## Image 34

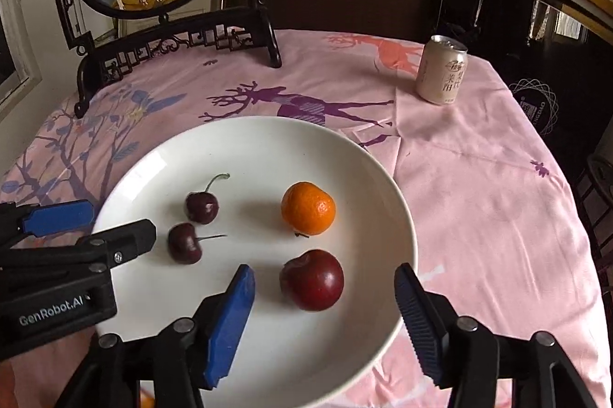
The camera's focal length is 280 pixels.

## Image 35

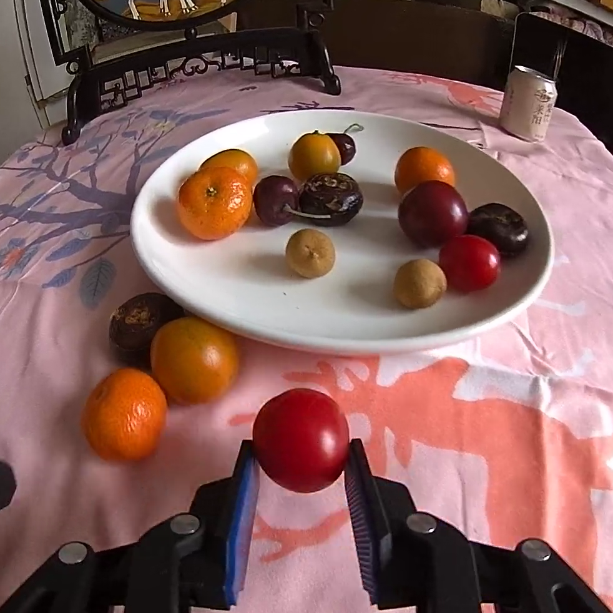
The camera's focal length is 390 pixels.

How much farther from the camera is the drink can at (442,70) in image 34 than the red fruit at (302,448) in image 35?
21.7 cm
